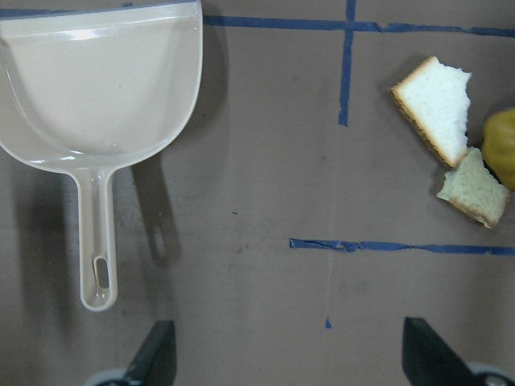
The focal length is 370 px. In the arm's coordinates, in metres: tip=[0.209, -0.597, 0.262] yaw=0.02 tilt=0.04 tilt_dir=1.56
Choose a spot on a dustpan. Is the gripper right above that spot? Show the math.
Dustpan: pixel (99, 86)
Spot straight below the gripper: (270, 227)
Gap right in the image ≈ -0.183 m
Gap up in the image ≈ 0.160 m
Image right, in the arm's axes = (cos(yaw), sin(yaw)) = (cos(0.02), sin(0.02)) = (1.000, 0.020)
Image up, in the arm's axes = (-sin(yaw), cos(yaw)) = (-0.020, 1.000)
Move = gap right × image right + gap up × image up = -0.183 × (1.000, 0.020) + 0.160 × (-0.020, 1.000) = (-0.186, 0.156) m
Target = tip + move = (0.209, -0.597) + (-0.186, 0.156) = (0.023, -0.441) m
Distance to move = √((-0.186)² + 0.156²) = 0.243 m
Lined up (within 0.02 m)? 0.243 ≥ 0.02, so no
